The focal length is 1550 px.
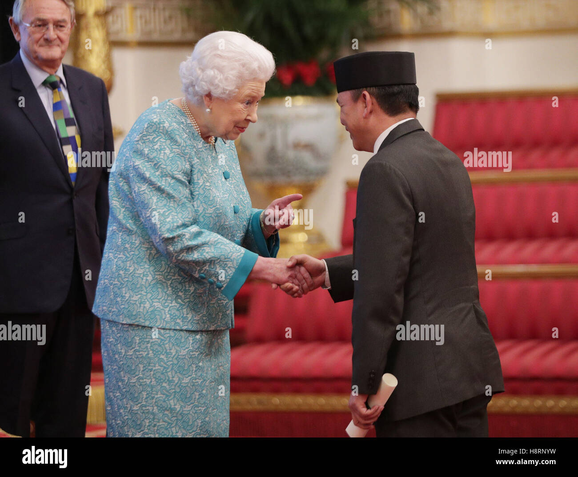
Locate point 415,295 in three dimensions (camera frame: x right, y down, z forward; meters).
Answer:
(0.32, 0.15, 3.96)

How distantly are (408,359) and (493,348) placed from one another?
0.98 feet

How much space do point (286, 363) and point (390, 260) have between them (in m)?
3.75

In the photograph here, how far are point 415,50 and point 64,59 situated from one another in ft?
9.75

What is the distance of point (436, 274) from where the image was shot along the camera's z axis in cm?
396

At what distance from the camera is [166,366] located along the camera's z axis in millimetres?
4215

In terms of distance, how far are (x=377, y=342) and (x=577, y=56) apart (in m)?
9.38

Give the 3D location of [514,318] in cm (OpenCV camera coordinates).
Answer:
(115, 41, 788)

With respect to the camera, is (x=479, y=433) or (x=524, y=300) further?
(x=524, y=300)

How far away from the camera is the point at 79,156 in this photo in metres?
5.89

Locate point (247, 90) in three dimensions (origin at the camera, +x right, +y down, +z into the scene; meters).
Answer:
(-0.12, -0.41, 4.33)

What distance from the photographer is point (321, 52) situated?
13.1 meters

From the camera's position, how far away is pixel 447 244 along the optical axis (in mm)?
3980

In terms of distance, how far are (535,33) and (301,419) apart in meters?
6.48

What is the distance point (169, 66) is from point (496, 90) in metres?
3.56

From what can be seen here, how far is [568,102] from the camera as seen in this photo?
1077 centimetres

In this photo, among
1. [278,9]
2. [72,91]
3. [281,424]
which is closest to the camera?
[72,91]

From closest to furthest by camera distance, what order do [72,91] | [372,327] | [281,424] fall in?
[372,327] → [72,91] → [281,424]

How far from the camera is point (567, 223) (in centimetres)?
903

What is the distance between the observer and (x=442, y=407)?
154 inches

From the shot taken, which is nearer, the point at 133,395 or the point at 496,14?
the point at 133,395

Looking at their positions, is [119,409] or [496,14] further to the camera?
[496,14]

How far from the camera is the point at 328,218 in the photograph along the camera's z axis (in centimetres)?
1383
